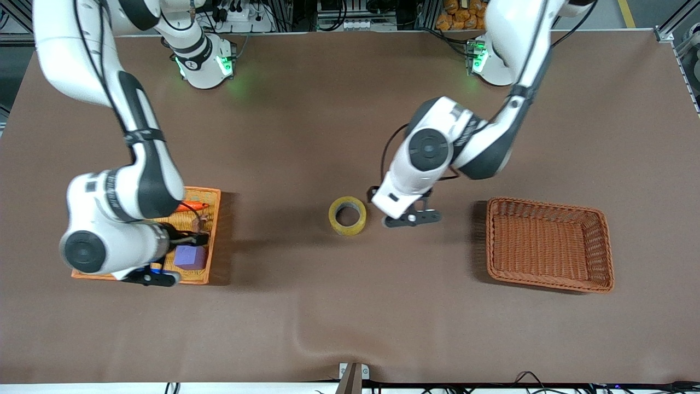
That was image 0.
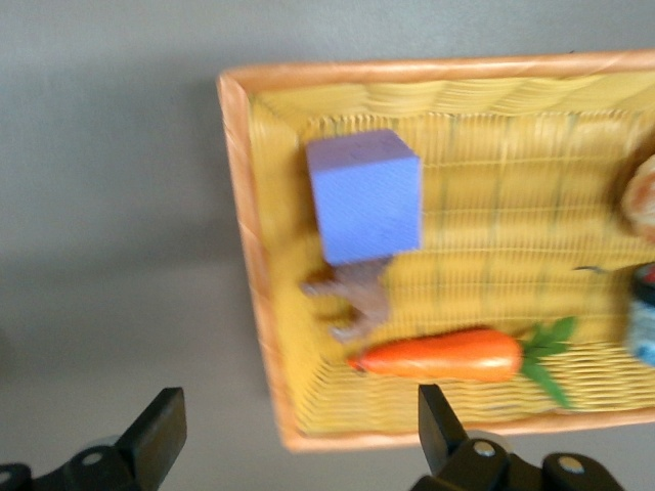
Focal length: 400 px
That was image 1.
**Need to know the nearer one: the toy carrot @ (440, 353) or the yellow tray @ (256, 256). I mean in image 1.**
the yellow tray

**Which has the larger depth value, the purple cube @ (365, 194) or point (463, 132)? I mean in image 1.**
point (463, 132)

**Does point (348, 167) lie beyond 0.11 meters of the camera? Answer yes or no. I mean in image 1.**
yes

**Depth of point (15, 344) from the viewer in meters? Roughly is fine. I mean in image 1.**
0.34 meters

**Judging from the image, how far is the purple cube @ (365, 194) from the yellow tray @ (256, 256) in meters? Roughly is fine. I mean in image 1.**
0.07 meters

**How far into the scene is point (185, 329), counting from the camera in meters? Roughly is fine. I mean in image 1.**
0.34 meters

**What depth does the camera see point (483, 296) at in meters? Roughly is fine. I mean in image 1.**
0.34 meters

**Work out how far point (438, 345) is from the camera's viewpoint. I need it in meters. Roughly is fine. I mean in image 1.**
0.34 meters

